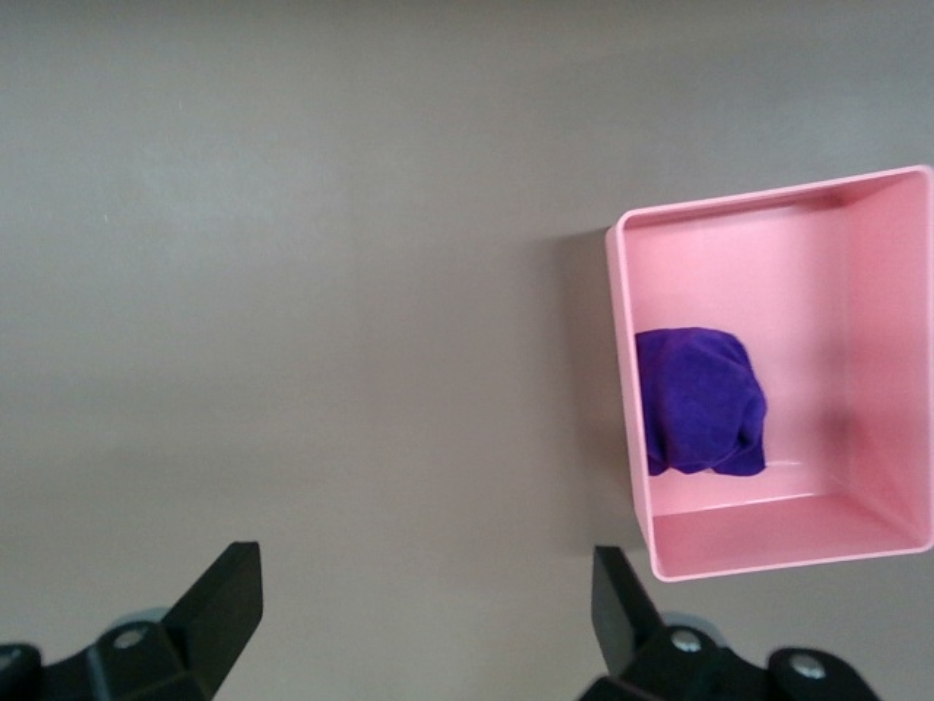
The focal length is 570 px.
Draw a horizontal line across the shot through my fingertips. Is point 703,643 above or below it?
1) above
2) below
2
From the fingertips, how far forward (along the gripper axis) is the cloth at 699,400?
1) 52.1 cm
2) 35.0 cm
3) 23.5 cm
2
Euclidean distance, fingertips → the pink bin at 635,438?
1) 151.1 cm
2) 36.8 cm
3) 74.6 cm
2
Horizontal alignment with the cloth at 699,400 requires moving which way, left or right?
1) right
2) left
1
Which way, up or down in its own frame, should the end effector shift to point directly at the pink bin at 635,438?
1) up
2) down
2
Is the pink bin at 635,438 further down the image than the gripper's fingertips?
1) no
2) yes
1
